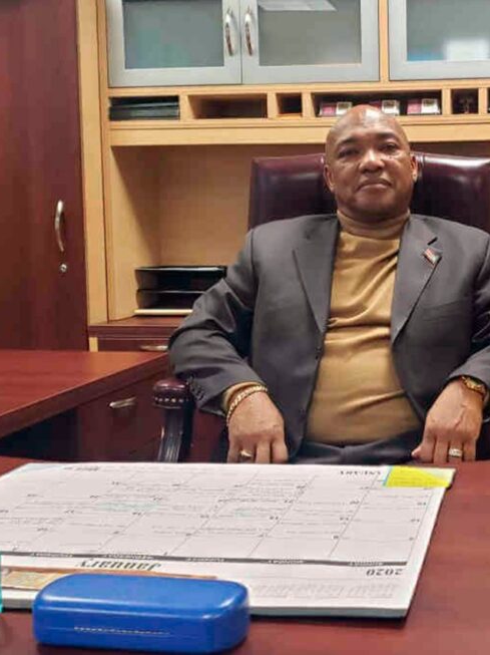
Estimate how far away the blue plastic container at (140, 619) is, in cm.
72.4
